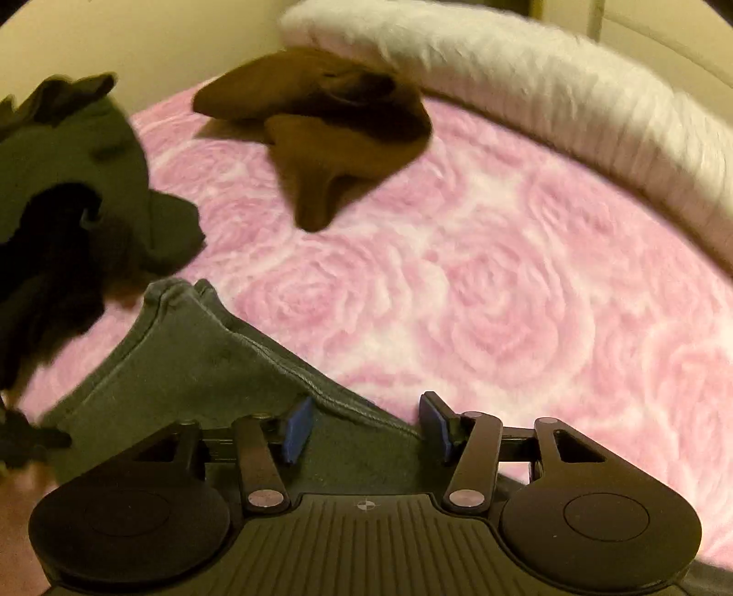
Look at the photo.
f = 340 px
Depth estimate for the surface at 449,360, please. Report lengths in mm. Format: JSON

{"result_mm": 163}

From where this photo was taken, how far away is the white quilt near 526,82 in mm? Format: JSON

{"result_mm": 238}

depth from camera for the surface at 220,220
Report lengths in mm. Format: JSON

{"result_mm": 235}

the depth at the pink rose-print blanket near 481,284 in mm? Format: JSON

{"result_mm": 189}

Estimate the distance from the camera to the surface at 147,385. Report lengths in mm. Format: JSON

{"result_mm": 137}

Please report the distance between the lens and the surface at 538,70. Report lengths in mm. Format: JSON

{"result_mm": 224}

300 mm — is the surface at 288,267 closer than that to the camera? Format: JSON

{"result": true}

